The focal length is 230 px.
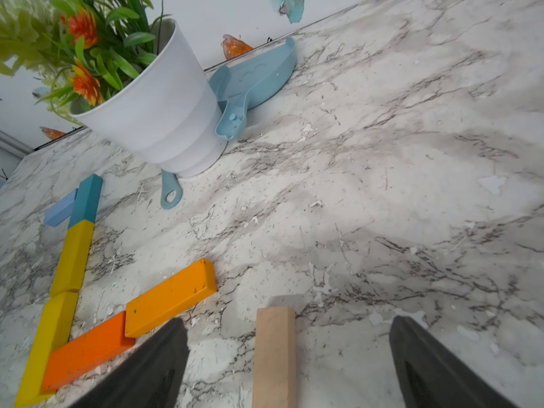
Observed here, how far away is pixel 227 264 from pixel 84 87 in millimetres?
183

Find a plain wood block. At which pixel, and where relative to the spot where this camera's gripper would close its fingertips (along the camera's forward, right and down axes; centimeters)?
(273, 357), offset (5.3, -0.4, 4.3)

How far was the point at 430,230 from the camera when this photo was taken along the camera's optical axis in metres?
0.155

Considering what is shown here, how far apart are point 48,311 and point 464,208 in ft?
1.339

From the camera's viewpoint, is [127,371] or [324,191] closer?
[127,371]

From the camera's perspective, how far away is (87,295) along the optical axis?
0.272 metres

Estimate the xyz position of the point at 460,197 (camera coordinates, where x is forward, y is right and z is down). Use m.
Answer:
(0.156, 0.135, -0.004)

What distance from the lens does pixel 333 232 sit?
0.184 meters

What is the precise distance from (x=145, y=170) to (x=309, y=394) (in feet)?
1.097

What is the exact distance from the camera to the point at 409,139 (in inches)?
7.62

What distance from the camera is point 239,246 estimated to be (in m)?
0.217

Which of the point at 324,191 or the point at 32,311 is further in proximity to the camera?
the point at 32,311

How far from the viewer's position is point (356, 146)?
0.213 metres

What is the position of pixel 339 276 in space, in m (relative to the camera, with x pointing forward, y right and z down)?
(0.167, 0.051, 0.050)

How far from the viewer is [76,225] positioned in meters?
0.322

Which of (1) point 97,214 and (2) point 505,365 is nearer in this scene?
(2) point 505,365

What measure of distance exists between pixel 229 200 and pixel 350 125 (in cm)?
14.6

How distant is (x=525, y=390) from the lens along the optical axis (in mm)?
105
